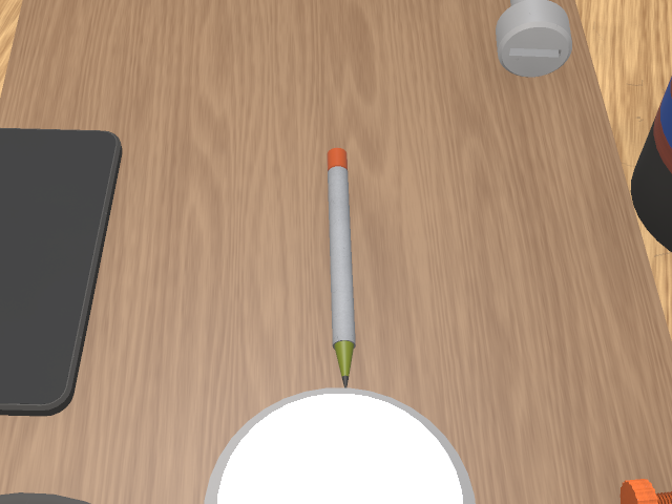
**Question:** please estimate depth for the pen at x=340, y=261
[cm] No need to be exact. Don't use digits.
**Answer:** Forty-three centimetres

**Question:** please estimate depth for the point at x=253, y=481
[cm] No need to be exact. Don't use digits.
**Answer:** Twenty-six centimetres

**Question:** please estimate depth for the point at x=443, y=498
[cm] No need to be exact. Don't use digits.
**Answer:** Twenty-six centimetres

